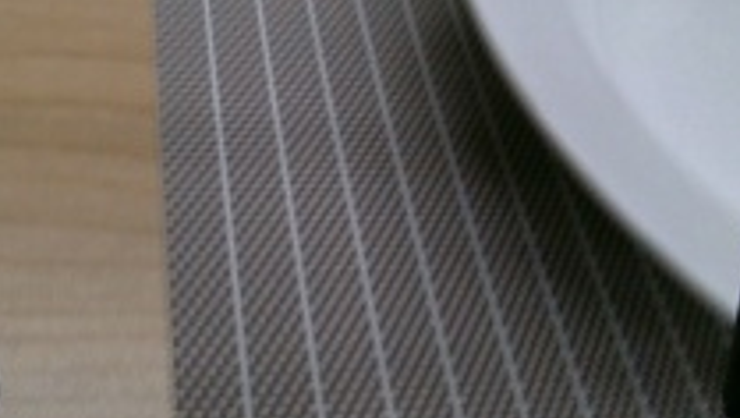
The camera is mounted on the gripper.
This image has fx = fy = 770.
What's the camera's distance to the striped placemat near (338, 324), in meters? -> around 0.145 m
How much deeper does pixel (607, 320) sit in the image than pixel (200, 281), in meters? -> around 0.021 m
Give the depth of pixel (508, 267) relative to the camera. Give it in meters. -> around 0.163 m
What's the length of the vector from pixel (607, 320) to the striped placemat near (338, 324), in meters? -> around 0.057 m
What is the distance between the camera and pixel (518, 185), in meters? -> around 0.176 m
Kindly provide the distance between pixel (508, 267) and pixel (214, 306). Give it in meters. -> around 0.062 m
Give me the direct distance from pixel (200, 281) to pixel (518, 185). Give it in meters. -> around 0.076 m
